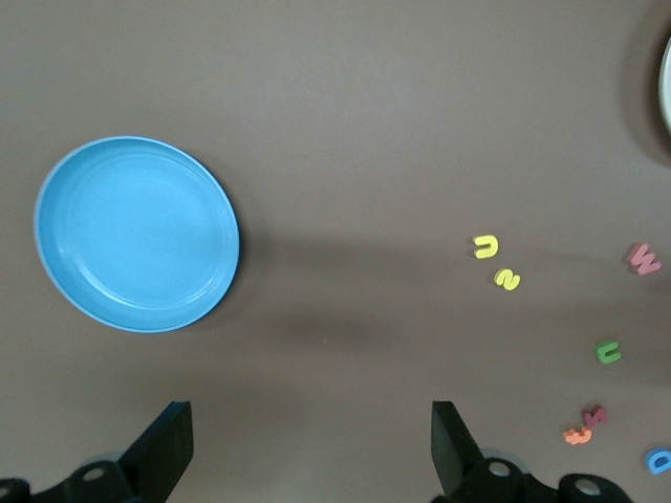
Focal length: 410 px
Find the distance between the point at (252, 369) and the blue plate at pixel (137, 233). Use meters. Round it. ~0.19 m
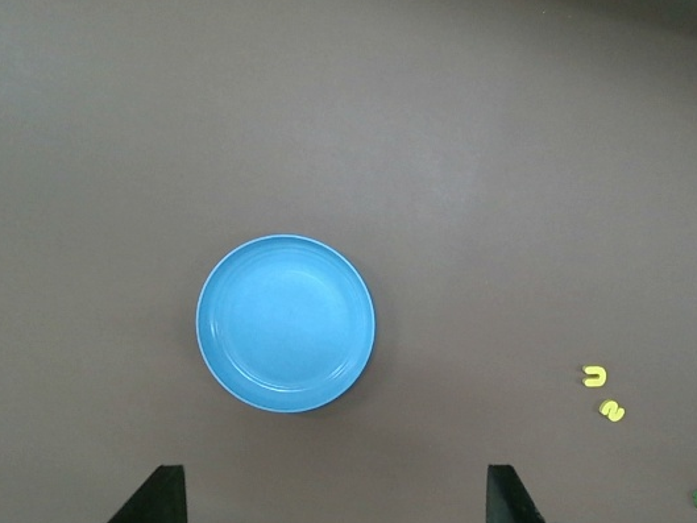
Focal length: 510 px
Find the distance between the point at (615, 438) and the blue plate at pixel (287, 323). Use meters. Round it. ~0.40 m
